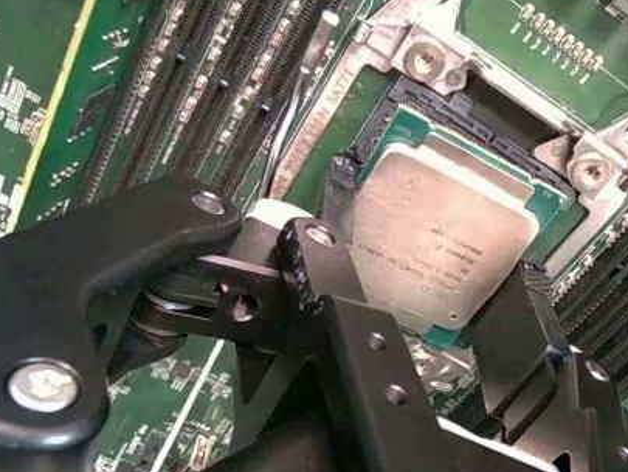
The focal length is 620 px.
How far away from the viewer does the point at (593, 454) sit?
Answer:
8.5 cm
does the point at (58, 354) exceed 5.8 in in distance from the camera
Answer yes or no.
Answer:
No
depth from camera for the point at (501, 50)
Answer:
13.2 cm
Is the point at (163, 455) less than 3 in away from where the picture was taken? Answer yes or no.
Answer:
No
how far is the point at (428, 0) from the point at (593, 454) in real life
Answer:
9.4 cm
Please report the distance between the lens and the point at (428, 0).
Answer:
12.9 cm
